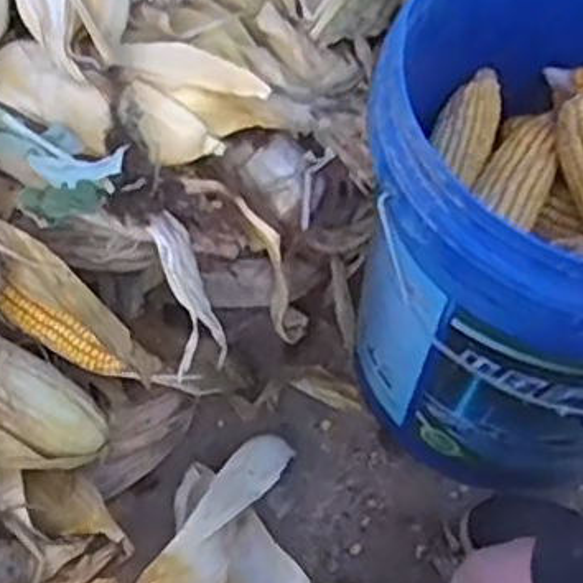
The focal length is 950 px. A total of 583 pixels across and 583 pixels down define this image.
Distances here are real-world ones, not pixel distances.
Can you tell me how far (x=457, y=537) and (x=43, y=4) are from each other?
54.4 centimetres

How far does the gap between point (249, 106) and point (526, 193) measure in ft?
1.033

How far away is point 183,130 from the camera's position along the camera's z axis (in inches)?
23.17

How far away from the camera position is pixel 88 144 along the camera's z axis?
0.583 m

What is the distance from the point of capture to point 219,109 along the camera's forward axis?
59.7cm

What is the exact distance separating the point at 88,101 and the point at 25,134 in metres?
0.043

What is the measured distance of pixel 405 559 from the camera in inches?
32.60

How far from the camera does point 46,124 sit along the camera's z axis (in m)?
0.584

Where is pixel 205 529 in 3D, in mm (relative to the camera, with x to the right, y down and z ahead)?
(-70, 194, 755)

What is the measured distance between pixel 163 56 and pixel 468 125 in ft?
0.997

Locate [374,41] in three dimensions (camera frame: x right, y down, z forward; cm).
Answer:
(5.4, -16.8, 68.5)

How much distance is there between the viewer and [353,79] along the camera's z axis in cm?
66.9

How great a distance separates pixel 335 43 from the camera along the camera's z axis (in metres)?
0.672

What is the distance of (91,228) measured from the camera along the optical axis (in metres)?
0.671

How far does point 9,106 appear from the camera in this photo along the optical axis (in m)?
0.584

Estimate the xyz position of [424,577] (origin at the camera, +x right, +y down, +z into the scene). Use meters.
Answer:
(0.114, 0.247, 0.817)

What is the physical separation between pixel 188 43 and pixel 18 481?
13.37 inches
